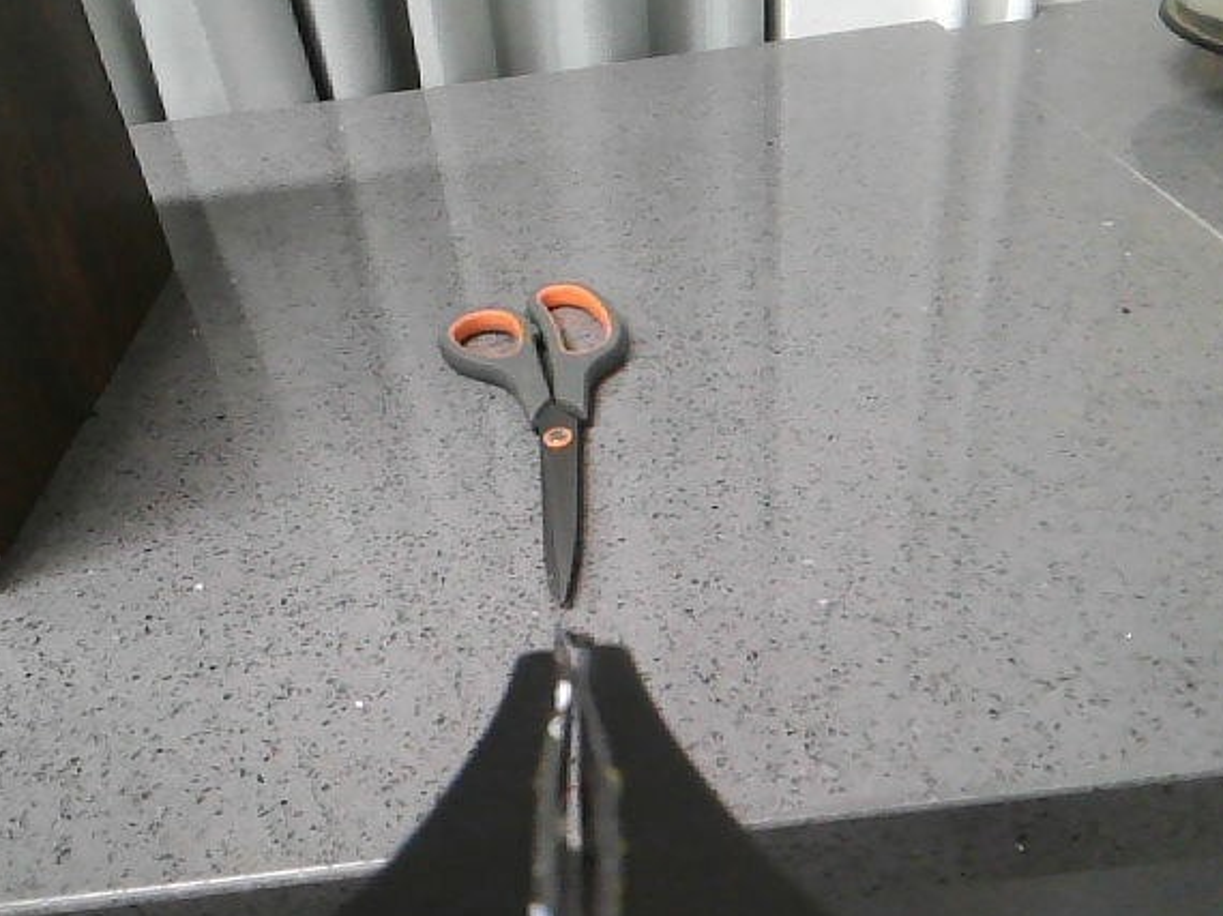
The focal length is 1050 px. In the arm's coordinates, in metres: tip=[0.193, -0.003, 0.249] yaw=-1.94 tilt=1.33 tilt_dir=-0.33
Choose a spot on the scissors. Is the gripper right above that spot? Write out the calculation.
Scissors: pixel (541, 397)
Where the gripper would land: below the picture
Error right in the picture ~ -0.030 m
Error up in the picture ~ 0.265 m
Picture right, in the arm's axes = (cos(yaw), sin(yaw)) = (cos(-1.94), sin(-1.94)) = (-0.361, -0.933)
Picture up, in the arm's axes = (-sin(yaw), cos(yaw)) = (0.933, -0.361)
Move = error right * picture right + error up * picture up = -0.030 * (-0.361, -0.933) + 0.265 * (0.933, -0.361) = (0.258, -0.068) m
New position = tip + move = (0.193, -0.003) + (0.258, -0.068) = (0.451, -0.071) m
Length of the move = sqrt(0.258**2 + (-0.068)**2) = 0.267 m
Lined up (within 0.02 m)? 0.267 >= 0.02, so no
